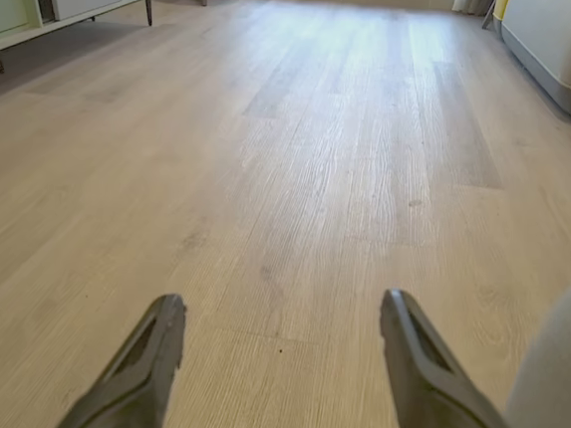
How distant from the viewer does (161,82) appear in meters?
1.800

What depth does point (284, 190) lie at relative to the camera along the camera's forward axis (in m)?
1.149

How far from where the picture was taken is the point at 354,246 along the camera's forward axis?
97.2 centimetres

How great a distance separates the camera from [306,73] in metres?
1.998

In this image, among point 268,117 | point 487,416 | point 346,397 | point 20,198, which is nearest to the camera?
point 487,416

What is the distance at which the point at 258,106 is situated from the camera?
1640mm

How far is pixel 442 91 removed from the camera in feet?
6.088

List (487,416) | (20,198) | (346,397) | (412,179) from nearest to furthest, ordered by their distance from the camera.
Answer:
(487,416)
(346,397)
(20,198)
(412,179)

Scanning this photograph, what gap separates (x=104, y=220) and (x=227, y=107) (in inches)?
28.54

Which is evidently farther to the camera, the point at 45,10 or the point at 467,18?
the point at 467,18

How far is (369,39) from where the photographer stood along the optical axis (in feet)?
8.396

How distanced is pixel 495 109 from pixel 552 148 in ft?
1.034

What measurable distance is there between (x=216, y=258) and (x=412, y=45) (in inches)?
77.35

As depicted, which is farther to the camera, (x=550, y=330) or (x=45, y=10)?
(x=45, y=10)

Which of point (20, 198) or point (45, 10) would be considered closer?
point (20, 198)

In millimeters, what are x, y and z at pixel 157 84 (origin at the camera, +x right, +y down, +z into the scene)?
(-458, -465, 1778)

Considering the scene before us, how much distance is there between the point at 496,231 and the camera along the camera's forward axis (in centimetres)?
104.0

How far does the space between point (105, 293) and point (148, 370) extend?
78.9 centimetres

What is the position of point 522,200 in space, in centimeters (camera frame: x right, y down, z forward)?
(55.4, -3.0, 116.2)

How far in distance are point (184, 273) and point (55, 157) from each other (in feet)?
1.973

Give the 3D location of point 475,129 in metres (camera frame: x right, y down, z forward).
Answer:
(0.588, -0.258, 1.540)

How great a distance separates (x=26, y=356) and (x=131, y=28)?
2.200 metres

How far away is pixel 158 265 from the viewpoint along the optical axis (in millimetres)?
892
